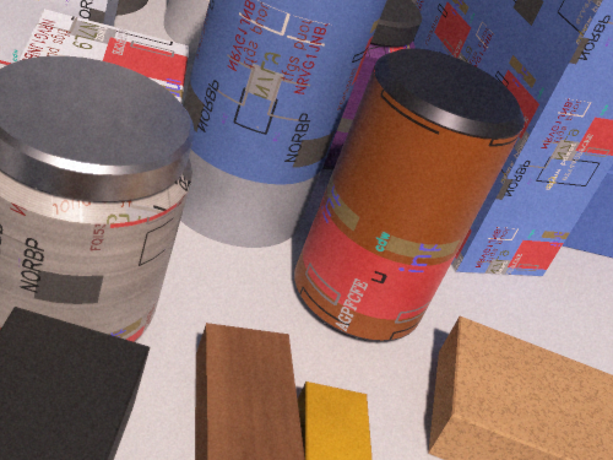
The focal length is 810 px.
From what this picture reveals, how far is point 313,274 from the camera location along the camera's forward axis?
0.369 metres

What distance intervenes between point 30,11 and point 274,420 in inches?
11.04

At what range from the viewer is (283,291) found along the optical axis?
38.6cm

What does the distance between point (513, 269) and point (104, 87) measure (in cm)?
25.7

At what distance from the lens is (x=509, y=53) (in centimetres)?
40.8

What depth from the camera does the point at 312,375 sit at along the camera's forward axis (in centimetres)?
34.9

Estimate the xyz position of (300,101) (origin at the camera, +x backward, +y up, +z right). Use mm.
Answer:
(-355, 57, -2)

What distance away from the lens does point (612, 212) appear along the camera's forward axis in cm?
48.3

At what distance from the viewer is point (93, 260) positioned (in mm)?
278

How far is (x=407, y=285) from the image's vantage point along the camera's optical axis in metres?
0.352

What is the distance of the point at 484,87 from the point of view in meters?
0.336

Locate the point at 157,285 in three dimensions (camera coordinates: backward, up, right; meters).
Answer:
(-0.318, -0.022, -0.058)

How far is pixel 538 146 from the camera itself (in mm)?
396

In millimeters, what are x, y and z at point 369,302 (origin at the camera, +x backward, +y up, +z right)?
(-358, -32, 28)
